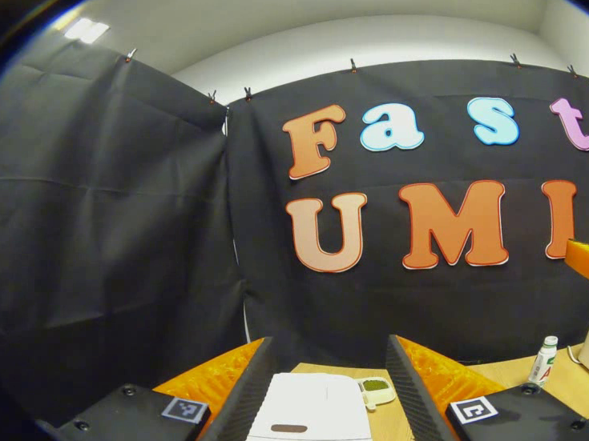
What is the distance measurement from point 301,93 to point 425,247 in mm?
1002

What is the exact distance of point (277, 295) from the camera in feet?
3.642

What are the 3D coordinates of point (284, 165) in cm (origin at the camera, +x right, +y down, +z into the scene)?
(-5.1, -28.4, 113.7)

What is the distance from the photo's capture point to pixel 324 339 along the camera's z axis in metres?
0.938

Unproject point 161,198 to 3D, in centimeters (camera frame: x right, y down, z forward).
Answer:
(-49.8, -10.1, 86.6)

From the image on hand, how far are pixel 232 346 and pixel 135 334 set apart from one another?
507 mm

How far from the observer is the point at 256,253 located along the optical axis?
1.171 meters

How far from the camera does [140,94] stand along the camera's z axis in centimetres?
80.8

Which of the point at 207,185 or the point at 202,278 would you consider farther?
the point at 207,185

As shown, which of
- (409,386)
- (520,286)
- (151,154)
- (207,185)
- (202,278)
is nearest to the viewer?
(409,386)

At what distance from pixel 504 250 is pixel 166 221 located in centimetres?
114.7

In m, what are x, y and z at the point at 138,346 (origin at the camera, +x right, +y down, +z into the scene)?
(-0.524, 0.437, 0.621)

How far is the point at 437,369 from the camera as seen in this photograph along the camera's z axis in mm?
89

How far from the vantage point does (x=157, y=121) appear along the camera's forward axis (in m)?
0.895

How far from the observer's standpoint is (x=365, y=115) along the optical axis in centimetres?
93.0

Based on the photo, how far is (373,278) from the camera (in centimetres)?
84.2

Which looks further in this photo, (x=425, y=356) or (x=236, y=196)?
(x=236, y=196)

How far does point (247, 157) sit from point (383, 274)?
927mm

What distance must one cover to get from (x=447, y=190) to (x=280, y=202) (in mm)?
691

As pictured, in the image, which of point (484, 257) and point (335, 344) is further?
point (335, 344)

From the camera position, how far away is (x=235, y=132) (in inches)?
52.46

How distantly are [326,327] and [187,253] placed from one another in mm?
644

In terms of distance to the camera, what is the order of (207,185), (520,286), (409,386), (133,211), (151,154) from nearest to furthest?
(409,386), (520,286), (133,211), (151,154), (207,185)
